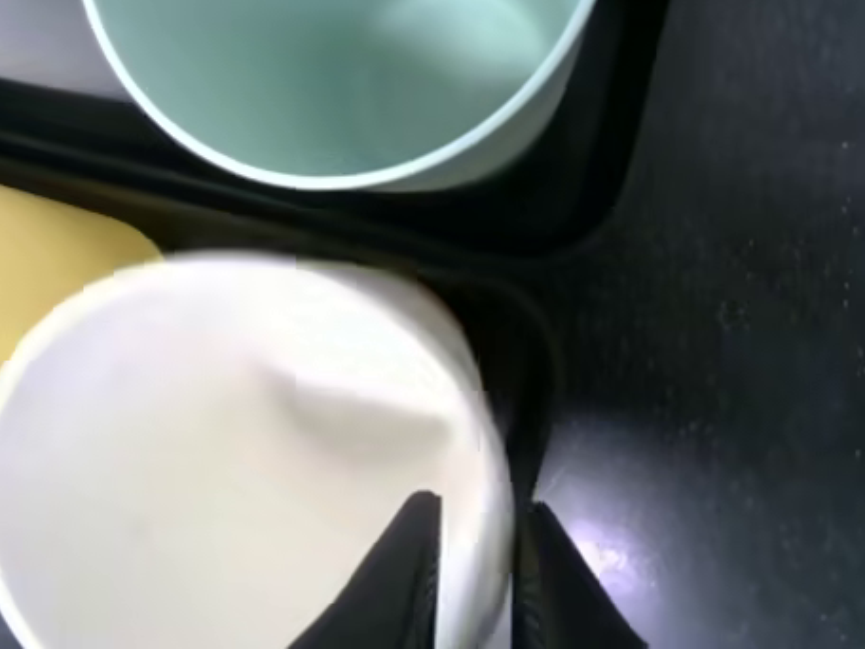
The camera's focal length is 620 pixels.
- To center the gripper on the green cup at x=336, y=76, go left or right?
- Left!
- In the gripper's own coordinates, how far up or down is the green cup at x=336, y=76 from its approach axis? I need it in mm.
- Up 55mm.
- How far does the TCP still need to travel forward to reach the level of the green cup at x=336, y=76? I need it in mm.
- Roughly 98mm.
